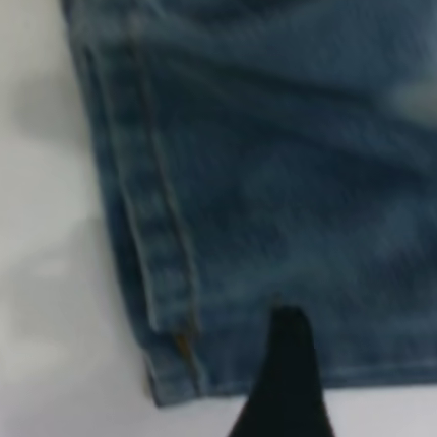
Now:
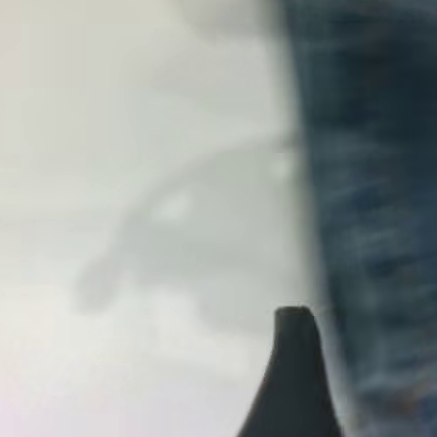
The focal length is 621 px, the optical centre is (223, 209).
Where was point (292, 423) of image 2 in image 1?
on the gripper
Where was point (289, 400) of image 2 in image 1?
on the gripper
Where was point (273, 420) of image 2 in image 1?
on the gripper
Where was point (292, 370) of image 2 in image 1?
on the gripper
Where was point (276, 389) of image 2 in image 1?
on the gripper
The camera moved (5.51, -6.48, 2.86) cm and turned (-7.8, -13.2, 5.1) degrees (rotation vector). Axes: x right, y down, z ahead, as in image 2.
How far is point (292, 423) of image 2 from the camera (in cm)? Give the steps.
Same point in image 1: it moves with the camera, so can't triangulate
Depth ≈ 8.6 cm
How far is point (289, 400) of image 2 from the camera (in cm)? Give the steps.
Same point in image 1: it moves with the camera, so can't triangulate
Depth ≈ 9.1 cm
